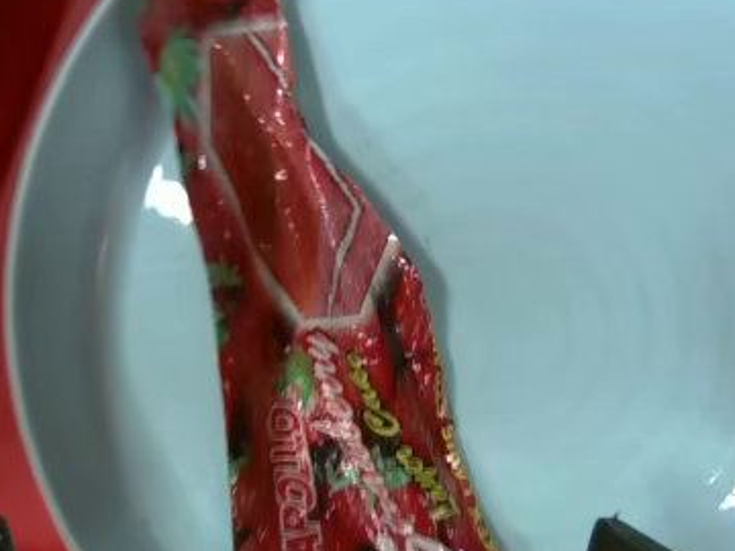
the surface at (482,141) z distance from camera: 12.9 cm
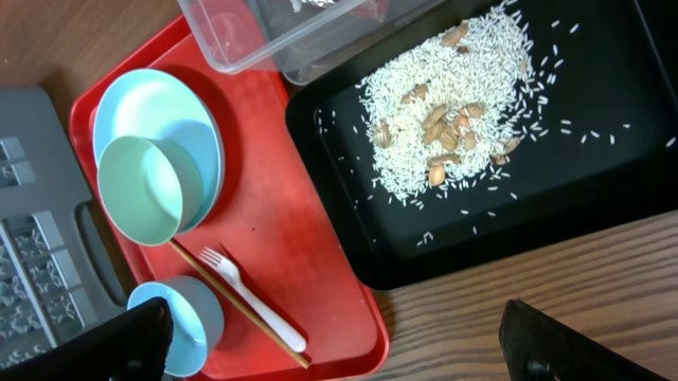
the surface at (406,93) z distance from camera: 28.8 cm
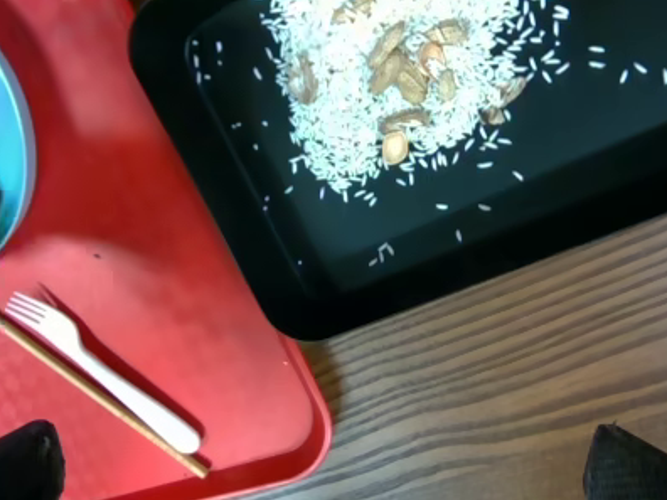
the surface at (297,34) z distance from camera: 27.5 cm
